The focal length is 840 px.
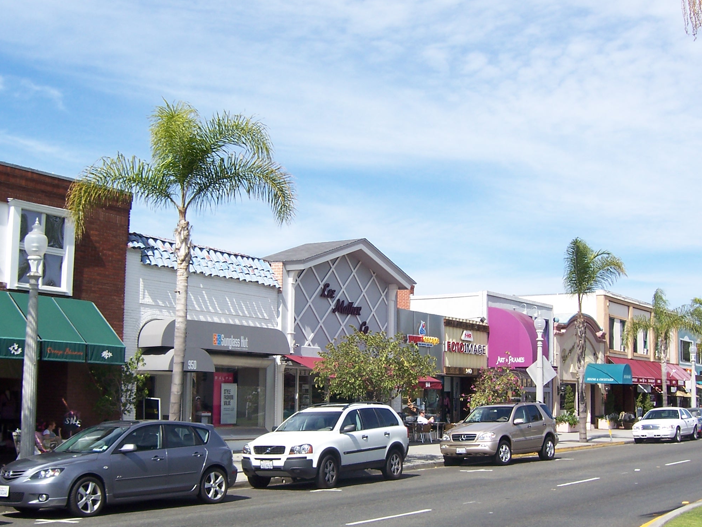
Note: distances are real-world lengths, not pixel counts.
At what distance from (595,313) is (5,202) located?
40.0 metres

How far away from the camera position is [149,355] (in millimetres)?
22259

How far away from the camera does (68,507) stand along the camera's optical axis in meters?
12.7

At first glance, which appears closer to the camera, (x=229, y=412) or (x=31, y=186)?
(x=31, y=186)

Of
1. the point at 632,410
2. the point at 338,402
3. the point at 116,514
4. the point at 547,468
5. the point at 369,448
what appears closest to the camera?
the point at 116,514

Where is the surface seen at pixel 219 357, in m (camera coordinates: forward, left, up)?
(24.58, 3.83, -2.73)

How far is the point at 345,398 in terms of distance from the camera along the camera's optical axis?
25457 mm

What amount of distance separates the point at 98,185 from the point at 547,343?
29759 millimetres

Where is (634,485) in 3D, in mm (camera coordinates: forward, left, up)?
(18394, -6173, -4832)

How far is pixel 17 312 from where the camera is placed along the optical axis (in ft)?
62.6

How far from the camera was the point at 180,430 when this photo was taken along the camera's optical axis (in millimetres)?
14735

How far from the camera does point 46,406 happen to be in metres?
21.1

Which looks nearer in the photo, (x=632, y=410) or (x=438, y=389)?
(x=438, y=389)

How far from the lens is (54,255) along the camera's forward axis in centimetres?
2061

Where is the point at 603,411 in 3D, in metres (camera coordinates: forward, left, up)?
(50.35, -15.05, -8.82)

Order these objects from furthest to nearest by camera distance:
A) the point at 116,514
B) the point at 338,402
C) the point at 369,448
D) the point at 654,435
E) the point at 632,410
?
the point at 632,410, the point at 654,435, the point at 338,402, the point at 369,448, the point at 116,514

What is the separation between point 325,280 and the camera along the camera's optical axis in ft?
95.2

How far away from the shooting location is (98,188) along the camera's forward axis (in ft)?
62.0

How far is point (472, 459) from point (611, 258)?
1412 centimetres

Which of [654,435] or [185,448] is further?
[654,435]

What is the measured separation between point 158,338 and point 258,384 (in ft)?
17.1

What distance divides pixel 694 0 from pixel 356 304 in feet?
69.7

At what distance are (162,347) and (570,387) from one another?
3004 cm
